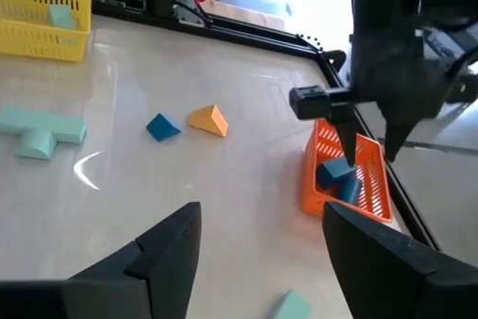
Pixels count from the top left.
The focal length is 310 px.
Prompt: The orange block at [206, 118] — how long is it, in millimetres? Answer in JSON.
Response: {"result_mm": 53}

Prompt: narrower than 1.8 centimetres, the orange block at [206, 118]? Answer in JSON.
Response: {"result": false}

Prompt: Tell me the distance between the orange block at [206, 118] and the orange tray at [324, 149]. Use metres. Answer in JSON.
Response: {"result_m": 0.194}

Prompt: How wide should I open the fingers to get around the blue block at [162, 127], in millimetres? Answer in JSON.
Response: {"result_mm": 32}

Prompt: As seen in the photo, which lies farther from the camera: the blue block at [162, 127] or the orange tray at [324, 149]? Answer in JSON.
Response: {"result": "orange tray"}

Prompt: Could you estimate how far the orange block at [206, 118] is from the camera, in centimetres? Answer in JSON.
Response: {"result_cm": 43.1}

